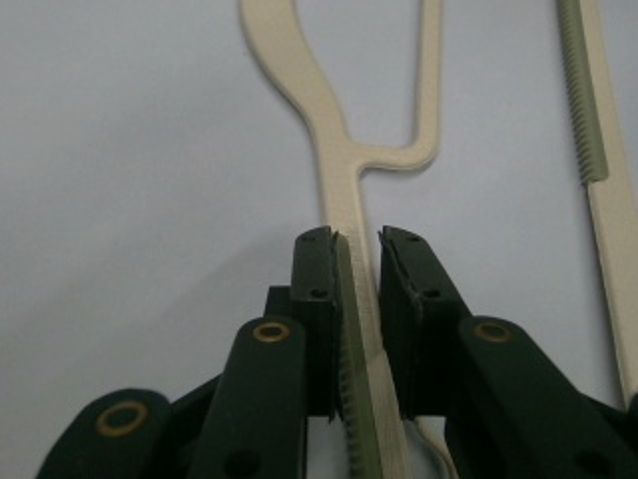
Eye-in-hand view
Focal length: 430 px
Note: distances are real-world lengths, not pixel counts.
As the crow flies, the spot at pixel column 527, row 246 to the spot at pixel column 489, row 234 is 1.0 centimeters.
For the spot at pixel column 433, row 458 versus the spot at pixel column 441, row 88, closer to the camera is the spot at pixel column 433, row 458.
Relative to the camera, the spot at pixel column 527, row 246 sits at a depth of 11.0 centimeters.
